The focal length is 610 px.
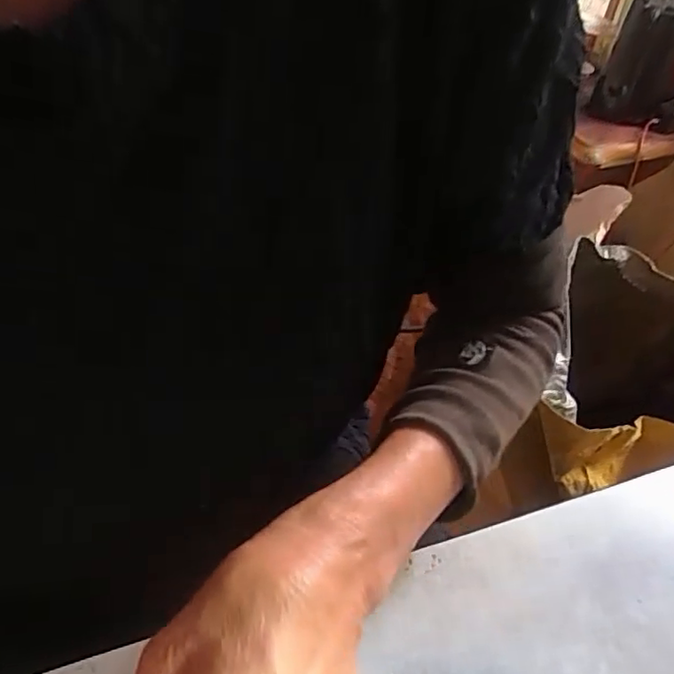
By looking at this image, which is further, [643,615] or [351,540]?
[643,615]

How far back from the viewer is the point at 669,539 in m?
0.32

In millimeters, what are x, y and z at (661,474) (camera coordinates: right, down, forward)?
(196, 83, 355)

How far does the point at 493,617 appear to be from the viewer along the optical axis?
278 millimetres

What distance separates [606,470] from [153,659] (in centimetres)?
47.6

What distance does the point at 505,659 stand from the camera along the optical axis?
26.3 cm

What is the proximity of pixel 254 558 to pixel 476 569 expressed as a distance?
0.478 ft

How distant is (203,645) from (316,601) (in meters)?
0.04

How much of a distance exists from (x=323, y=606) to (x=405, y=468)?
0.219 feet

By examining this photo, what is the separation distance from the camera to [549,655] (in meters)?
0.27

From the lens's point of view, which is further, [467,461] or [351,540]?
[467,461]

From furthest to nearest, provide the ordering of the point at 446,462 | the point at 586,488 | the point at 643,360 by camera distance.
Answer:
the point at 643,360, the point at 586,488, the point at 446,462

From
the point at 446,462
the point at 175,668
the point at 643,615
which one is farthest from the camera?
the point at 643,615

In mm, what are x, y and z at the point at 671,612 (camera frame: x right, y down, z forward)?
(167, 137, 288)

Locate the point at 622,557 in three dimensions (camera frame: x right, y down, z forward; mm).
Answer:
(154, 119, 314)

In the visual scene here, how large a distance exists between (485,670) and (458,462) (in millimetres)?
96

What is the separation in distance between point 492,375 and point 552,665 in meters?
0.14

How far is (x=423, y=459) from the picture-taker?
24.9 cm

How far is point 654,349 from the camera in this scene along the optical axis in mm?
716

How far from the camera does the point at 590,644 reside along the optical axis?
27.1 centimetres

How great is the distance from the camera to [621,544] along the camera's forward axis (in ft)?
1.05

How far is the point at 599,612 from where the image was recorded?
0.934 ft

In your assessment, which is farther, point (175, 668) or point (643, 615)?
point (643, 615)
